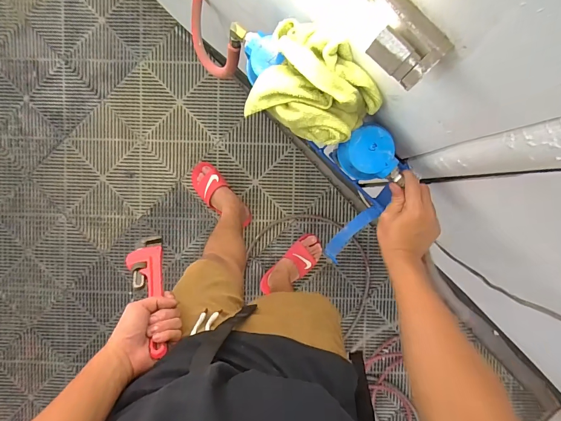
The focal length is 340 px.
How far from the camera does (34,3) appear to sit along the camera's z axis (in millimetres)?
1215

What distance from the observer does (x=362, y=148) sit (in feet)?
1.597

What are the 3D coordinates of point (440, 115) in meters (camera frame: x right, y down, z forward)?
(0.184, -0.110, 0.388)

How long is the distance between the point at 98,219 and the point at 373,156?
111.3 cm

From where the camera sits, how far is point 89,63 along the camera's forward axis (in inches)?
47.98

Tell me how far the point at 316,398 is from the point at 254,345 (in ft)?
0.471

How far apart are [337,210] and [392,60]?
959 millimetres

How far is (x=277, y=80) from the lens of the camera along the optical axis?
44.5 cm

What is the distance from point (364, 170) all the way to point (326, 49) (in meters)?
0.175

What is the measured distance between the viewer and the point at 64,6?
1.215 meters

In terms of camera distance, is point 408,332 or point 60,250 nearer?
point 408,332

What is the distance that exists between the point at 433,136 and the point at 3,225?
4.841ft

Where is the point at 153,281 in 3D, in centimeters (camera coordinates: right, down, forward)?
(-20.5, 11.5, 54.3)

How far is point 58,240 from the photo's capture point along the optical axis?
123.9 centimetres

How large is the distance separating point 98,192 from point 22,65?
0.533 m

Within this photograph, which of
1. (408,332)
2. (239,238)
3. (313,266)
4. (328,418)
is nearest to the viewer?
(328,418)

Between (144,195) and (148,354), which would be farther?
(144,195)

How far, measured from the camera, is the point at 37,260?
4.069 ft

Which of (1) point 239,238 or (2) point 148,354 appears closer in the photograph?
(2) point 148,354

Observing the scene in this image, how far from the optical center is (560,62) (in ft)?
0.715

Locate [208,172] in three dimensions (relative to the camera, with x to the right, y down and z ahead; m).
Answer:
(-0.254, -0.133, 1.181)

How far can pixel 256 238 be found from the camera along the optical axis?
4.068 ft

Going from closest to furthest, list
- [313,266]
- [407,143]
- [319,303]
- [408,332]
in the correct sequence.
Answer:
[408,332]
[407,143]
[319,303]
[313,266]
